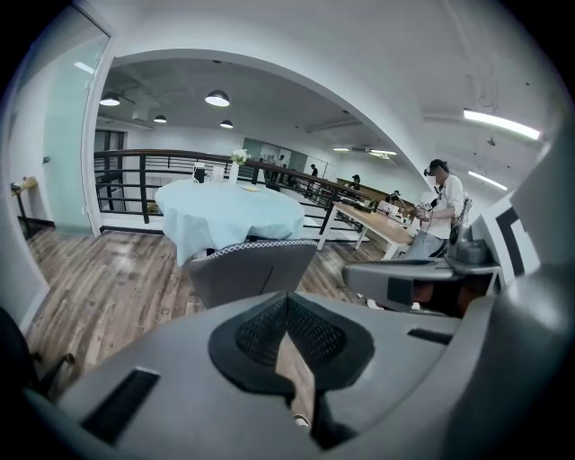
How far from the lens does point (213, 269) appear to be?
0.288 m

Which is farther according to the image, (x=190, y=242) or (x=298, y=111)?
(x=298, y=111)

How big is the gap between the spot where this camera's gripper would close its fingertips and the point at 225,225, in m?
0.468

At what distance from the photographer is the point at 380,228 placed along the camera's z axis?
3.774 ft

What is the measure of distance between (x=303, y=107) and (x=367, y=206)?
4.546 meters

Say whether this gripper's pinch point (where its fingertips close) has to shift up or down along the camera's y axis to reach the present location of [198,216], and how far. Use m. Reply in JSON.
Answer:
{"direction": "up", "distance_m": 0.099}

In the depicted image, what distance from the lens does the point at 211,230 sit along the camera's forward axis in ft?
1.618

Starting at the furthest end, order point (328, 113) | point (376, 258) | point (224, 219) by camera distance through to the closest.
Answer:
1. point (328, 113)
2. point (376, 258)
3. point (224, 219)

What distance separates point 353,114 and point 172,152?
2509 millimetres

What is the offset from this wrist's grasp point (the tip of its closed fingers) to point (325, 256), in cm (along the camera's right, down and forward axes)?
(56.7, 36.1, 177.3)

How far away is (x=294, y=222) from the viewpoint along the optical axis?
0.706 m

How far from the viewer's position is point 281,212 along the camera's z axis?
76.2 cm

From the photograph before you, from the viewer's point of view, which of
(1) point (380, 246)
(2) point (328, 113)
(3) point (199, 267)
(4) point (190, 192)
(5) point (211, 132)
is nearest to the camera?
(3) point (199, 267)

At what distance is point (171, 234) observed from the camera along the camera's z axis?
52.1 centimetres

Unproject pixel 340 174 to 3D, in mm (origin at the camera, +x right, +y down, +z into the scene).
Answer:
(2775, -2704, 6405)

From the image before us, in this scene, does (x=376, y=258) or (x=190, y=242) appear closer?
(x=190, y=242)

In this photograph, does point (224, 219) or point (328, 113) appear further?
point (328, 113)

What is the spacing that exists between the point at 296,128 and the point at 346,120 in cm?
244.3

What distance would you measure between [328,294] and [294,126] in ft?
22.517

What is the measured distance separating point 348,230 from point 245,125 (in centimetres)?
572.5

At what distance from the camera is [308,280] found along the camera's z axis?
53.72 inches

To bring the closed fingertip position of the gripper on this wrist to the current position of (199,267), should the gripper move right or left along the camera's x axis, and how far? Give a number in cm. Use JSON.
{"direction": "left", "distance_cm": 22.5}

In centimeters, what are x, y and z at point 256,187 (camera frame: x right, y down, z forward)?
(-27.2, -37.8, 122.8)

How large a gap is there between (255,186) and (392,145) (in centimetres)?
291.8

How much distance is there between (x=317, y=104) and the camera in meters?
3.525

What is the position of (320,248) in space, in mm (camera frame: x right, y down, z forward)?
(517, 310, 1977)

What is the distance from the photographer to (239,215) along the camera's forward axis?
1.888 feet
